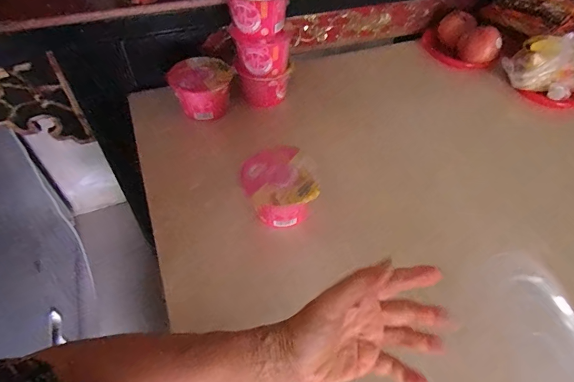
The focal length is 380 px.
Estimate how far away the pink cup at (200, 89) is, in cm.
63.5
